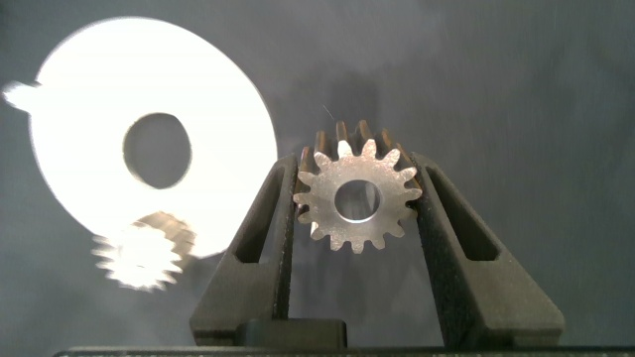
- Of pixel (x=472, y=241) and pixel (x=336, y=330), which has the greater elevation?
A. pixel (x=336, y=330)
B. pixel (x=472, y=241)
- A
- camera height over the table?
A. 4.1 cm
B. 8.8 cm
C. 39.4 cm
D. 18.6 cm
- D
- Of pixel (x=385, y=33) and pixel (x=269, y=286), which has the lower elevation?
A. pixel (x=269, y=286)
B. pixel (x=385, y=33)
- B
